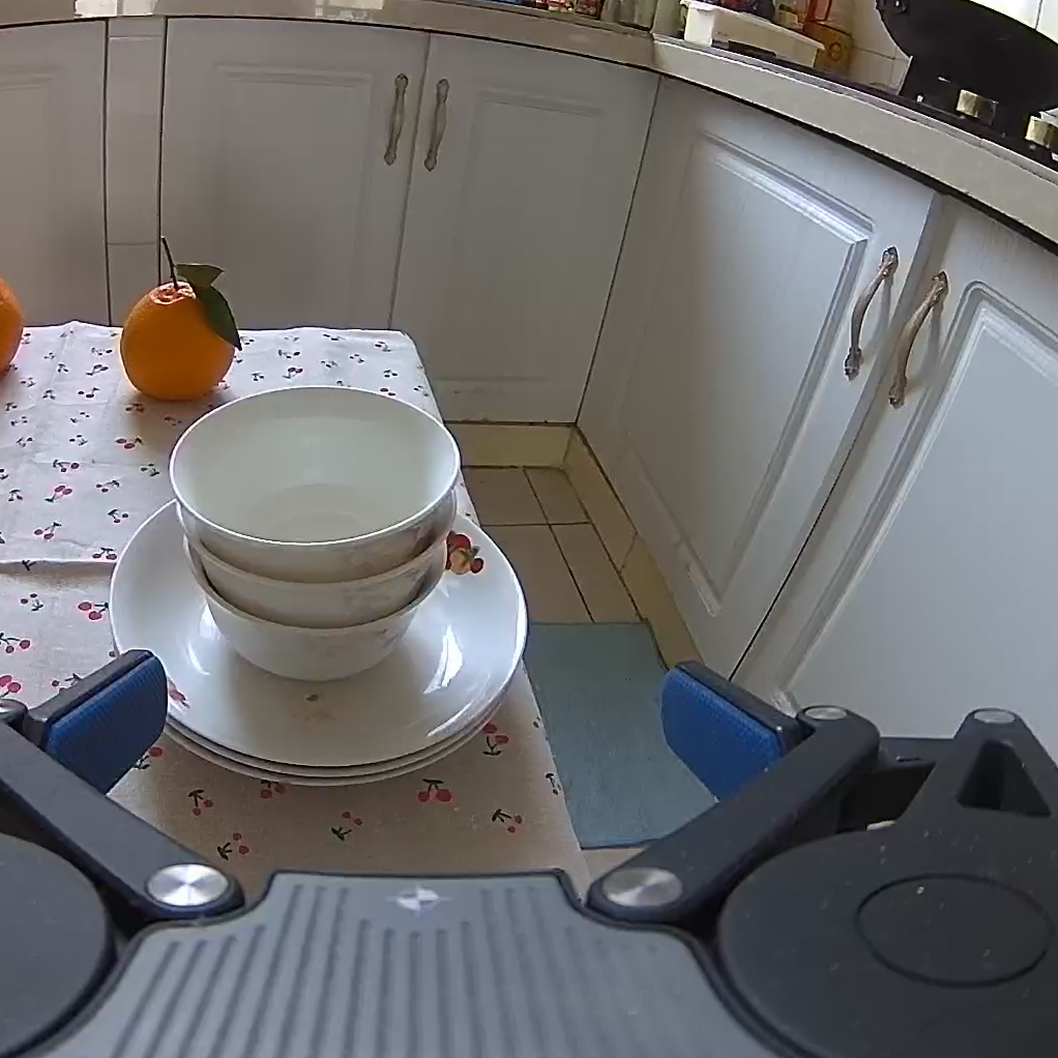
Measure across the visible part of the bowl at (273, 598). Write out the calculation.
Real size: about 8.6 cm
Opposite edges: (209, 584), (436, 584)
Size in the image = 436 - 209 = 227 px
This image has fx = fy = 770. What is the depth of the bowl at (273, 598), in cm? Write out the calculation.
Depth = focal length * real size / size in the image = 770 * 8.6 / 227 = 29.2 cm
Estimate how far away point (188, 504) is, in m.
0.271
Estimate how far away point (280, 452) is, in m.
0.330
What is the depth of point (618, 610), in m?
1.204
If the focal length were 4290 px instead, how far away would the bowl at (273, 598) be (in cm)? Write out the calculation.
Depth = focal length * real size / size in the image = 4290 * 8.6 / 227 = 162.5 cm
